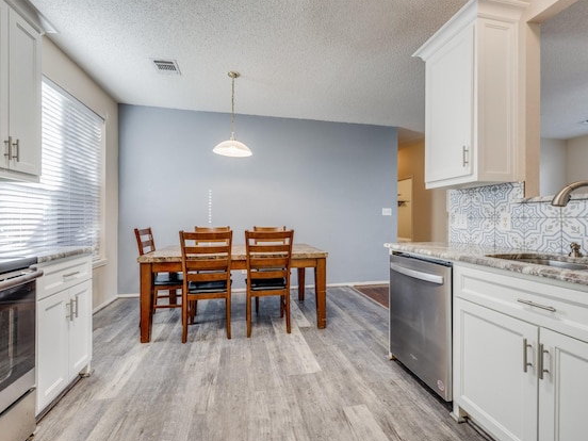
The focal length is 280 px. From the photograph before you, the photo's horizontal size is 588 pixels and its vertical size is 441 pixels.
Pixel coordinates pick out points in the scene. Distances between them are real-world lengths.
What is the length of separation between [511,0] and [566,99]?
10.0 ft

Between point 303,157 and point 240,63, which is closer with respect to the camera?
point 240,63

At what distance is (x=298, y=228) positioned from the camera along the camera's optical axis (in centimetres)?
425

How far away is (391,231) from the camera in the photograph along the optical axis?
454cm

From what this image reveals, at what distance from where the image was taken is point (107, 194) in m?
3.50

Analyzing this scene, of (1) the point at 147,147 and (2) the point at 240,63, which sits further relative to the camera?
(1) the point at 147,147

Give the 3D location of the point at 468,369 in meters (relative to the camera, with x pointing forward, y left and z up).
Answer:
(1.42, -0.89, -0.75)

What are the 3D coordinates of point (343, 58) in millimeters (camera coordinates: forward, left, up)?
(2634, -465, 1515)

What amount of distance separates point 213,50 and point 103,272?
2779mm

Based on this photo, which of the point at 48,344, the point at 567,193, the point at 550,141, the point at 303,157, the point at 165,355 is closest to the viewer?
the point at 567,193

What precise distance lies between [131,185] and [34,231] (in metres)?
1.56

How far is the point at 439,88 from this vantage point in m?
2.03

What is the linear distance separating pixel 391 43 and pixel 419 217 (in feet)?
13.9

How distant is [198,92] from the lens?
132 inches

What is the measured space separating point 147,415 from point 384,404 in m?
1.31

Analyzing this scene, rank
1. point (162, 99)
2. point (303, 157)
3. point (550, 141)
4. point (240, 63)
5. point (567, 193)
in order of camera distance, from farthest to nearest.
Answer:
point (550, 141) > point (303, 157) > point (162, 99) > point (240, 63) > point (567, 193)

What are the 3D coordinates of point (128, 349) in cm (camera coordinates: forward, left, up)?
(230, 134, -105)

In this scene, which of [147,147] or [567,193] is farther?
[147,147]

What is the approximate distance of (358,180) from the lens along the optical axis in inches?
175

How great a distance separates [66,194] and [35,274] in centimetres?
181

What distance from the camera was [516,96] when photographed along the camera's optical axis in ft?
5.88

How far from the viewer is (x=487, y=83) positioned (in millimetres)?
1751

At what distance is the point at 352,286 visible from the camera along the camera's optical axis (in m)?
4.37
